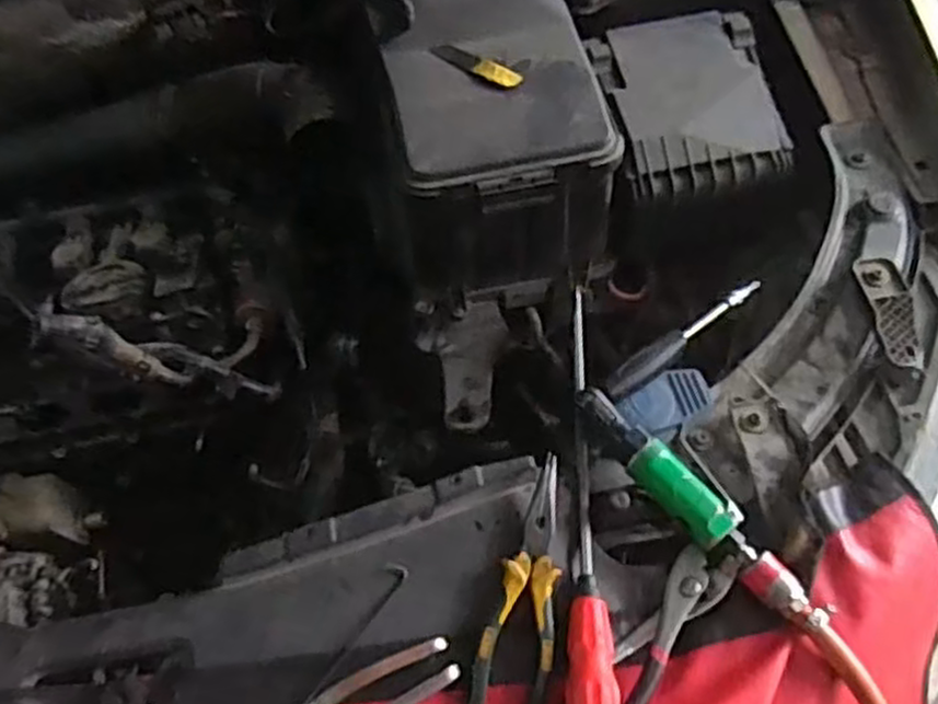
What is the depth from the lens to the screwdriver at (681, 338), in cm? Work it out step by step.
Edge pixels: (606, 394), (761, 282)
True span across the line of sight ≈ 15.9 cm
Span in the image = √((761 - 606)² + (394 - 282)²) = 191 px
Focal length ≈ 820 px
Depth = focal length · true span / span in the image = 820 · 15.9 / 191 = 68.3 cm
